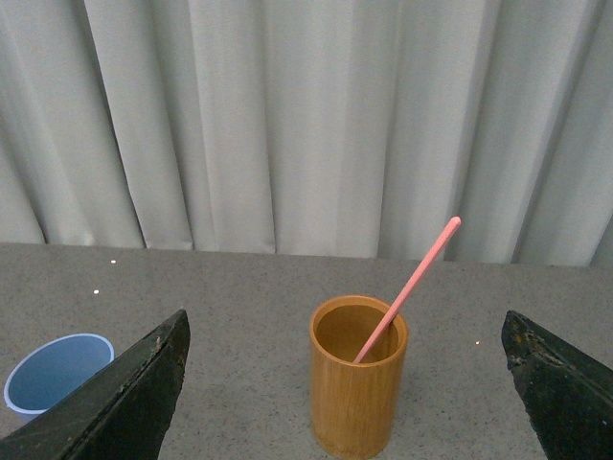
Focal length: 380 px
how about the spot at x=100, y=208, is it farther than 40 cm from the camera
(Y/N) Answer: Y
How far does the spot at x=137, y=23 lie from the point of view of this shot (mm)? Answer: 472 mm
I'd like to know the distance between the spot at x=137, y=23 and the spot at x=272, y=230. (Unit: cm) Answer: 34.1 cm
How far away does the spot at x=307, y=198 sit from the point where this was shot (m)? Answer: 0.601 m
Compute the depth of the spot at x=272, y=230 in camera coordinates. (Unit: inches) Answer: 24.9 in
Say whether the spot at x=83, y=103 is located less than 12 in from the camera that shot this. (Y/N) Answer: N
